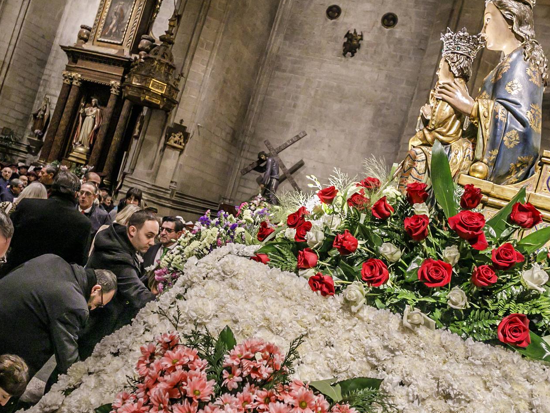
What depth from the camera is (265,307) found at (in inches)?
64.3

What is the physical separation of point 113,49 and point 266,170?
16.2 feet

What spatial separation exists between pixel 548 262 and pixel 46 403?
1.75m

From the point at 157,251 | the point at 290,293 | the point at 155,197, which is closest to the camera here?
the point at 290,293

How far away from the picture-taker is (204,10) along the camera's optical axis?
1041 cm

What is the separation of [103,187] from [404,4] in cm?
812

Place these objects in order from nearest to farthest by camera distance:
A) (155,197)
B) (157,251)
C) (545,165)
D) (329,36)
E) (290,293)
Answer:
(290,293), (545,165), (157,251), (155,197), (329,36)

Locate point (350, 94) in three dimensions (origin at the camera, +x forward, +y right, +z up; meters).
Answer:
(11.76, 1.80, 2.67)

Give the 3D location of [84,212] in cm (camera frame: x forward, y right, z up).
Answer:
(500, -196, -6)

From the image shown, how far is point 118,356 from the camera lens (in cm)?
153

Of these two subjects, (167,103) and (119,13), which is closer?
(167,103)

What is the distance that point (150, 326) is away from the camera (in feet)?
5.26

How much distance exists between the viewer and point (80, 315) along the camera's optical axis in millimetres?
2316

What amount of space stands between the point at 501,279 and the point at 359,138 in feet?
33.0

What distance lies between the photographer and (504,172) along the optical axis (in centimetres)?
246

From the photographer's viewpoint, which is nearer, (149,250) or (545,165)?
(545,165)

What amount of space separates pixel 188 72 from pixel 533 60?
8.75 meters

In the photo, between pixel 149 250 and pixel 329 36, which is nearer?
pixel 149 250

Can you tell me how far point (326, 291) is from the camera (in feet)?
5.49

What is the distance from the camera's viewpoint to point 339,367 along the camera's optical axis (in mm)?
1543

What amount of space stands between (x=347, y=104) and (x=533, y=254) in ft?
33.7

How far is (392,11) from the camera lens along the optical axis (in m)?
11.7

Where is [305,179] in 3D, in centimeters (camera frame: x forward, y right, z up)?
(1186, 71, 67)
